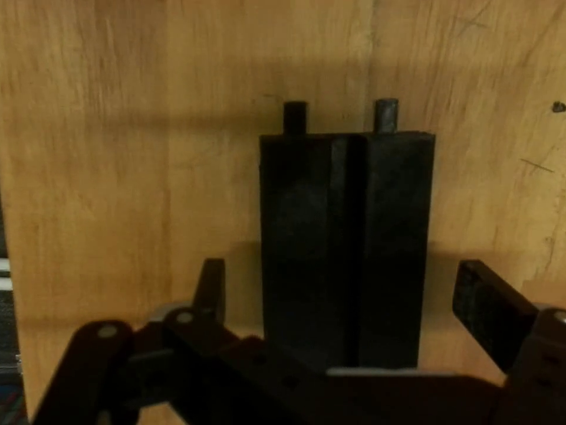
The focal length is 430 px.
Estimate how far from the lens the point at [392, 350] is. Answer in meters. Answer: Approximately 0.178 m
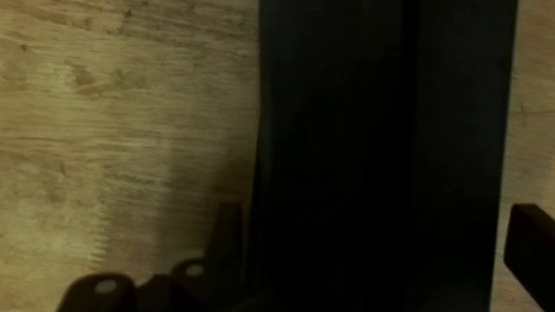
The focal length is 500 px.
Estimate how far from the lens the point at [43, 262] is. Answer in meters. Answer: Approximately 0.204 m
